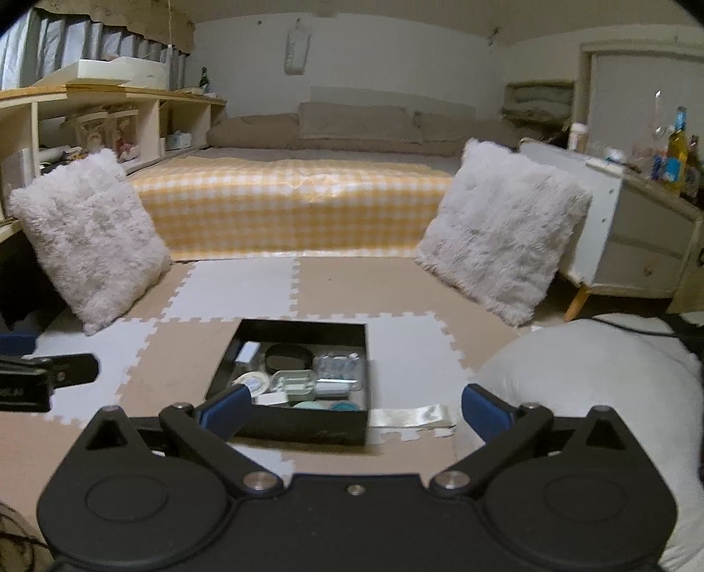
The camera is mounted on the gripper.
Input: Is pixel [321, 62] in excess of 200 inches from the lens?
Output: No.
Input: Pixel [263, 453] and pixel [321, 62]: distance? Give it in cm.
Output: 221.9
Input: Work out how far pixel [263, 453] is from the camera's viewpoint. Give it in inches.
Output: 14.4
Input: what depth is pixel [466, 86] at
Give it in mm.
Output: 1868
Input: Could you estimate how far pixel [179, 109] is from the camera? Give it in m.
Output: 1.423
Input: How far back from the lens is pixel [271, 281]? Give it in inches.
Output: 29.4
